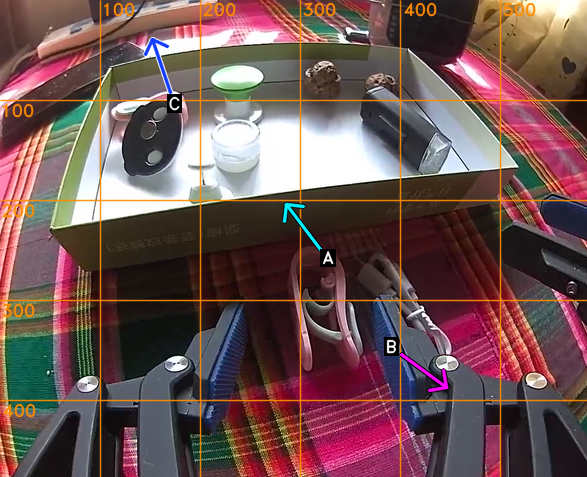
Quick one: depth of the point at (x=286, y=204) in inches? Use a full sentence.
The depth at the point at (x=286, y=204) is 4.9 inches.
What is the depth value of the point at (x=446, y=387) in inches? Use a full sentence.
Judging by eye, the point at (x=446, y=387) is 2.7 inches from the camera.
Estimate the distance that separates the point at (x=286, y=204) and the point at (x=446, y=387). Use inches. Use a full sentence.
Measured point to point, the point at (x=286, y=204) and the point at (x=446, y=387) are 3.4 inches apart.
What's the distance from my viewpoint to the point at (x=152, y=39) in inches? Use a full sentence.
Relative to the camera, the point at (x=152, y=39) sits at a depth of 11.0 inches.
